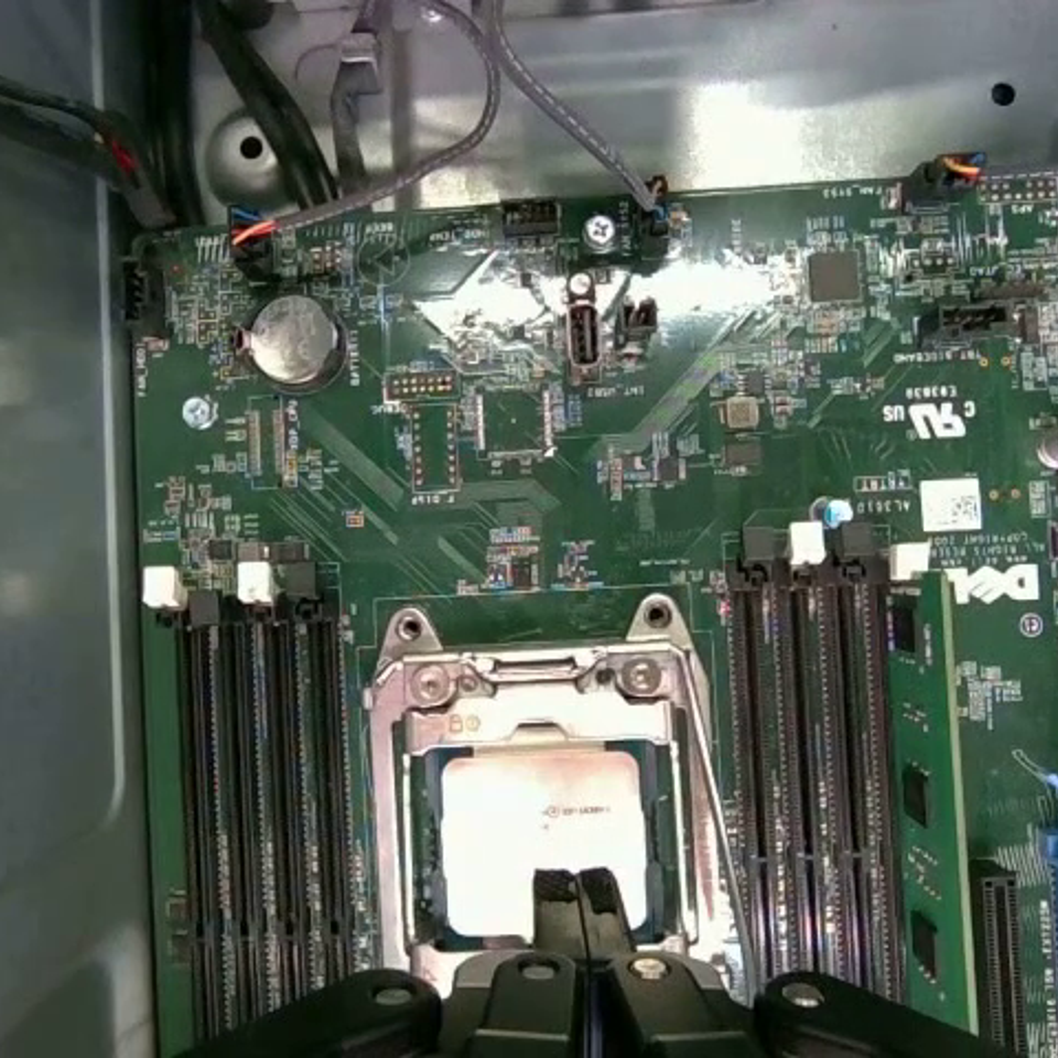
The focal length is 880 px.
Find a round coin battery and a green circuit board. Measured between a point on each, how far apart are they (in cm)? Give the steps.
Round coin battery: pixel (294, 340), depth ≈ 19.5 cm
Green circuit board: pixel (519, 472), depth ≈ 19.8 cm
Gap in the image plane ≈ 5.8 cm
Depth gap = 19.8 - 19.5 = 0.3 cm
Distance = √(gap in the image plane² + depth gap²) = √(5.8² + 0.3²) = 5.8 cm
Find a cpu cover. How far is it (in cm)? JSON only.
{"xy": [391, 739], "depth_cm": 19.5}
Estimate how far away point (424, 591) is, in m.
0.20
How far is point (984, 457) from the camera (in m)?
0.19
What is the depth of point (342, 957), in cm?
19.5
